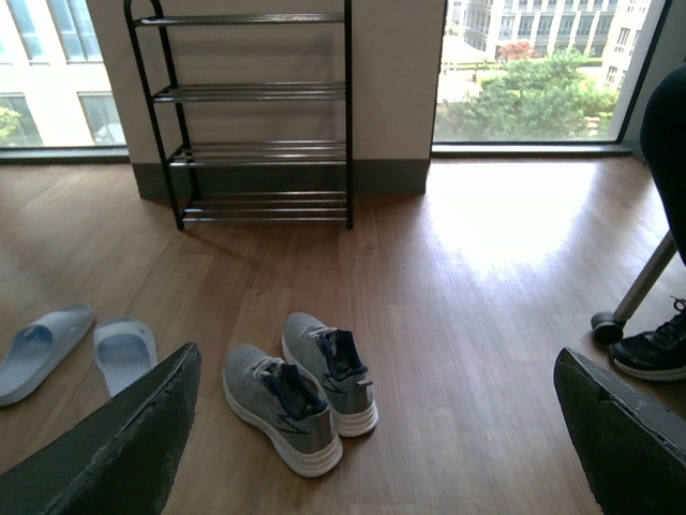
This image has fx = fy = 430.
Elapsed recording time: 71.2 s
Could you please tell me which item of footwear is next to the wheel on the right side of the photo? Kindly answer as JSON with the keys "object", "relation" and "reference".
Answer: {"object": "black shoe", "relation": "next to", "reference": "wheel"}
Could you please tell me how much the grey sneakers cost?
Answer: I'm afraid the photo can't tell me their price.
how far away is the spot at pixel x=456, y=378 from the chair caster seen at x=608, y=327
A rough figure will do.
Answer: 33 cm
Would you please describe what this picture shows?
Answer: A pair of grey sneakers and a pair of light-coloured slippers lie on a wooden floor in front of an empty black metal rack, with large windows behind and part of a person at the right.
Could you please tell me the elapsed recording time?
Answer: 71.2 s
